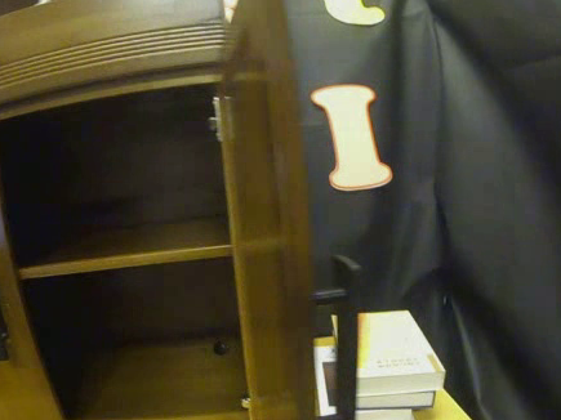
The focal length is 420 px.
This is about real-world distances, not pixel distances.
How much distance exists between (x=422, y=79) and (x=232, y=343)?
3.056 feet

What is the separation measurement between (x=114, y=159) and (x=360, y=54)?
0.725 m

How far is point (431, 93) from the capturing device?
1.075 meters

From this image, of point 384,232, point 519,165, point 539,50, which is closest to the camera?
point 539,50

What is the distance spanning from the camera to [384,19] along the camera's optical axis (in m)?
1.073

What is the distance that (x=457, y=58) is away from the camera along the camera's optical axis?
979mm

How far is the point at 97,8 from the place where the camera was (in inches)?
15.69

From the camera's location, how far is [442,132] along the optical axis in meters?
1.053

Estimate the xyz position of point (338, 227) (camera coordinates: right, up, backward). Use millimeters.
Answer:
(147, -47, -1038)

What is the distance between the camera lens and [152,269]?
76.8cm

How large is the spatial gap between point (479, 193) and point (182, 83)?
77.7 cm

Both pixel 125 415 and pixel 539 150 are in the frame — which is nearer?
pixel 125 415

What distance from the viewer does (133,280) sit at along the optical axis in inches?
30.07

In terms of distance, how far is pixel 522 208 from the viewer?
797mm

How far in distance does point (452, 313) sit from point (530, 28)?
845mm

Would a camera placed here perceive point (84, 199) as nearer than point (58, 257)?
No

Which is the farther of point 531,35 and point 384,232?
point 384,232

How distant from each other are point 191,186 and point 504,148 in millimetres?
693

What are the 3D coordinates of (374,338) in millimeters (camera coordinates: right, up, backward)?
(171, -251, -684)

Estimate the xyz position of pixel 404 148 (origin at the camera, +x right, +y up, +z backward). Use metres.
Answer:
(0.330, 0.195, -1.067)

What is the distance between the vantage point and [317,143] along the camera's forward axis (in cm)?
101.6

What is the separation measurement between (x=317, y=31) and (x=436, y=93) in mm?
375

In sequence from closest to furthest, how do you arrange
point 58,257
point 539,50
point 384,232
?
point 58,257
point 539,50
point 384,232
